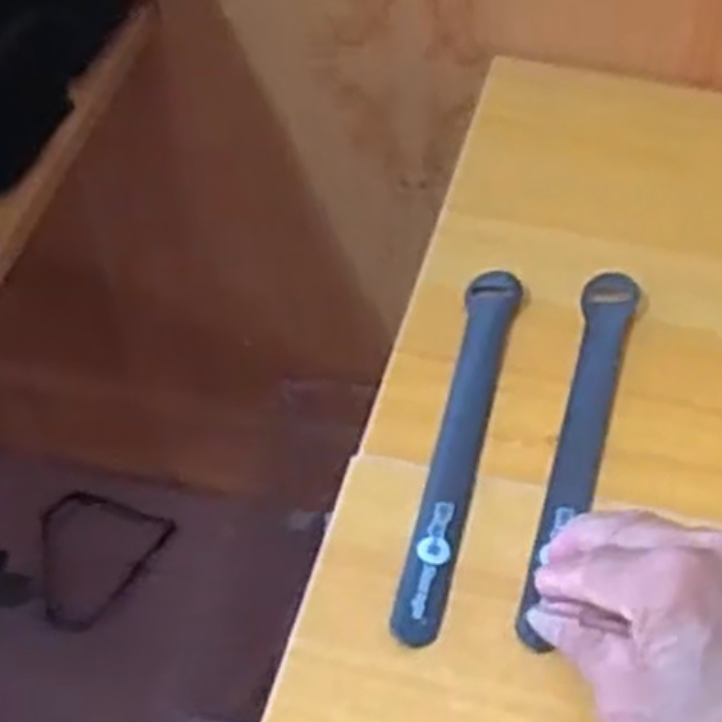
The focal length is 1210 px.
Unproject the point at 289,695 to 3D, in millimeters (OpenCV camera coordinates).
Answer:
(-27, 123, 437)

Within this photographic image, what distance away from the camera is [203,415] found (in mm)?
1085

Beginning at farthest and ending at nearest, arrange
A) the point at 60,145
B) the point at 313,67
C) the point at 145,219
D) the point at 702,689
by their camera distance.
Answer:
the point at 145,219, the point at 313,67, the point at 60,145, the point at 702,689

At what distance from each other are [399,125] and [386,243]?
98 mm

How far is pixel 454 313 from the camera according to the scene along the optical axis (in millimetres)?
567

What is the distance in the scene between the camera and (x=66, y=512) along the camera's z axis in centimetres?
109.6

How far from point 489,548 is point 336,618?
0.225 ft

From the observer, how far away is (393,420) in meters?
0.526

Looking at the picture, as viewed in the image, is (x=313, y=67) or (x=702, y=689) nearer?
(x=702, y=689)

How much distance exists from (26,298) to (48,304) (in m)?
0.018

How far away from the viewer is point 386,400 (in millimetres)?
532

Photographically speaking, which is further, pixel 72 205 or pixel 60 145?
pixel 72 205

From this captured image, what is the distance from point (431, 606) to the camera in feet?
1.509

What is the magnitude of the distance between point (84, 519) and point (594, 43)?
642 mm

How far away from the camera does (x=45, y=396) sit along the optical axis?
1.093m

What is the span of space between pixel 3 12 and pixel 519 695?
397 mm

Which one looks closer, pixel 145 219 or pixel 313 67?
pixel 313 67

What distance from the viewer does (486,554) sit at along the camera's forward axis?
0.477 m

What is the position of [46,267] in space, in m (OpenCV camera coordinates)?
(-0.264, -0.074, 1.081)

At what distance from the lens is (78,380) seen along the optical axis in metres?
1.091

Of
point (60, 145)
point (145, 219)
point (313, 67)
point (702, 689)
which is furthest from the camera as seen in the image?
point (145, 219)

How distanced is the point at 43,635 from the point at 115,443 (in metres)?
0.183

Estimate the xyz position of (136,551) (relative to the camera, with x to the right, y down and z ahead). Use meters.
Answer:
(-0.199, 0.173, 1.091)
